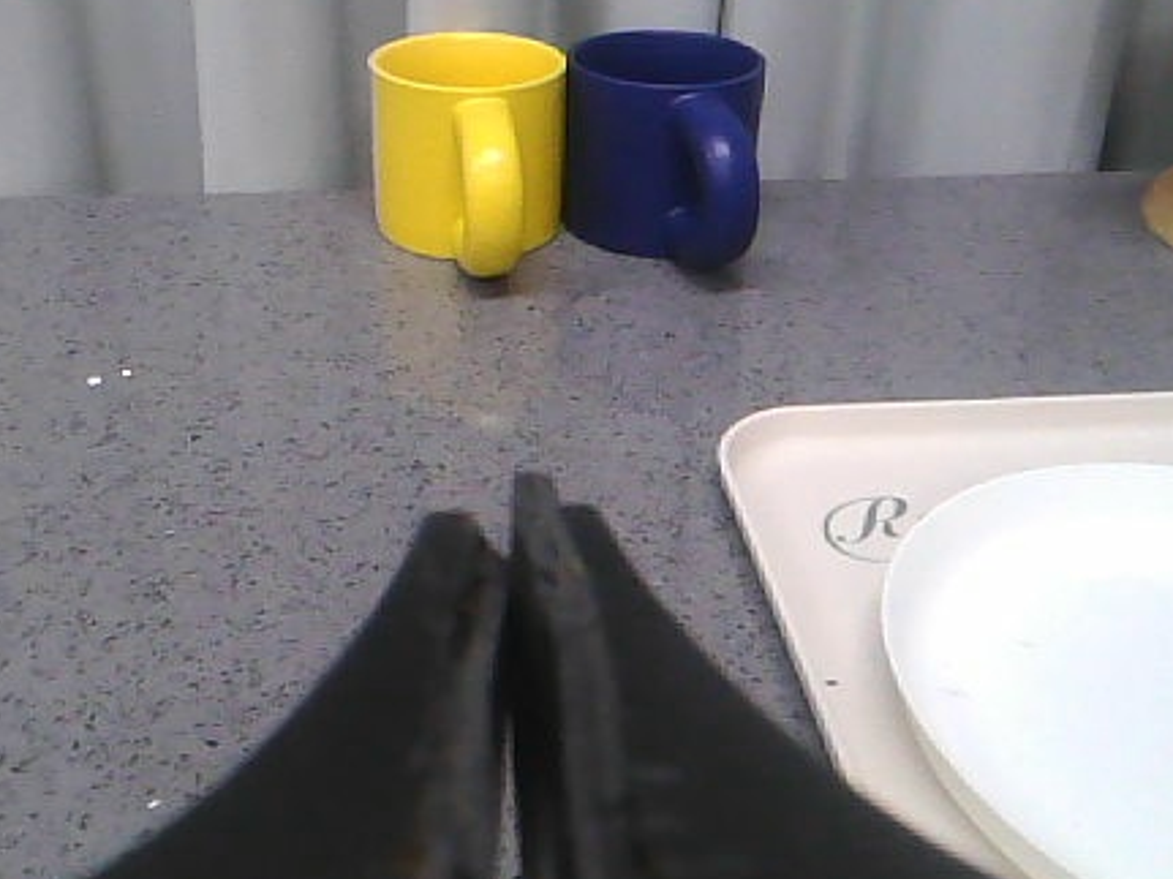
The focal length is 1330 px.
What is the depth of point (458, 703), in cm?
8.4
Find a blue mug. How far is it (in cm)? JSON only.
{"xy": [659, 175], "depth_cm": 58.3}
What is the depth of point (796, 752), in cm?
7.7
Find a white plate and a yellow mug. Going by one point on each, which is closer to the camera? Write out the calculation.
White plate: at (1128, 640), depth ≈ 37.4 cm
Yellow mug: at (466, 102), depth ≈ 56.4 cm
Comparison: 37.4 < 56.4
Closer to the camera: white plate
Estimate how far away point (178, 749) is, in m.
0.338
